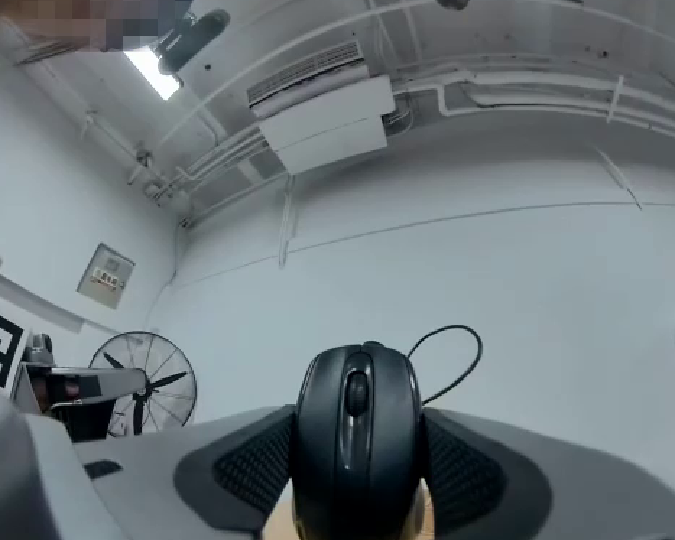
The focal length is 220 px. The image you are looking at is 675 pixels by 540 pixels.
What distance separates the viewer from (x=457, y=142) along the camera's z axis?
159.1 centimetres

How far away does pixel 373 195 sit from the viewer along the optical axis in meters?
1.588

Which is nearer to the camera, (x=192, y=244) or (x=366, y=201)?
(x=366, y=201)

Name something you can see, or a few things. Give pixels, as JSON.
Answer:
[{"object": "black wired mouse", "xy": [357, 456]}]

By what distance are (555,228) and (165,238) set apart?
362.7 cm

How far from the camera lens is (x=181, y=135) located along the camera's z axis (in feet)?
6.191

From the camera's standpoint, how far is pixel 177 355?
4.310 ft

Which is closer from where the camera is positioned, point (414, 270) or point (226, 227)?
point (414, 270)

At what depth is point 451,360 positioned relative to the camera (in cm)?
80.6

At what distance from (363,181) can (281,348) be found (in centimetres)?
140.7

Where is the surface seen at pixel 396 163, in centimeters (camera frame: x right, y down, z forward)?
(47.3, -88.9, 170.8)

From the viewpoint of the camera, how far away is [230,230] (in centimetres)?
223.3

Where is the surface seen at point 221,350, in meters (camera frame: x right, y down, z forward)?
(-0.832, 0.547, 1.399)

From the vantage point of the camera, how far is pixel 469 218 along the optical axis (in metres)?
1.152

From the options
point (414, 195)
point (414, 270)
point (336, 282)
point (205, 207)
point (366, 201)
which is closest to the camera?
point (414, 270)

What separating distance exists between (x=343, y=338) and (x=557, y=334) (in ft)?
3.353

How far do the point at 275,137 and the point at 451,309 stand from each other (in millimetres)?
1720

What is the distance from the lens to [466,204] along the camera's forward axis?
121.8 cm
